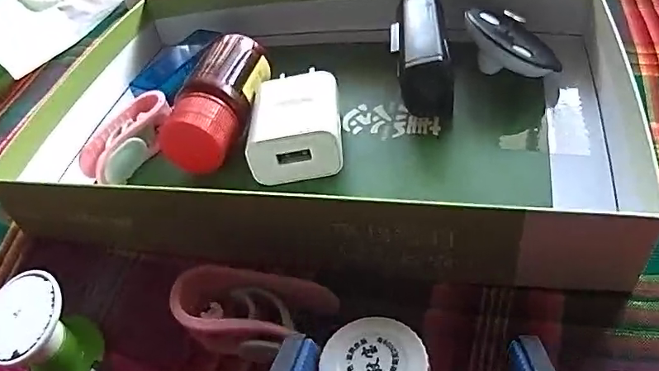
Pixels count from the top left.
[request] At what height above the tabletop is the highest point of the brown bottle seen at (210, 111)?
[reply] Measured up from the tabletop, the highest point of the brown bottle seen at (210, 111) is at 3.2 centimeters.
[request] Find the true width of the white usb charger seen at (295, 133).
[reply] The white usb charger seen at (295, 133) has a width of 3.2 centimeters.
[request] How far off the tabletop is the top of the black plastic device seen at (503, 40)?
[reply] Measured up from the tabletop, the highest point of the black plastic device seen at (503, 40) is at 2.7 centimeters.
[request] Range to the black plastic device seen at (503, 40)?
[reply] The black plastic device seen at (503, 40) has a depth from the camera of 19.3 centimeters.
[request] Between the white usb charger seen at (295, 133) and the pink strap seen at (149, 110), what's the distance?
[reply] The white usb charger seen at (295, 133) and the pink strap seen at (149, 110) sit about 8.9 centimeters from each other.
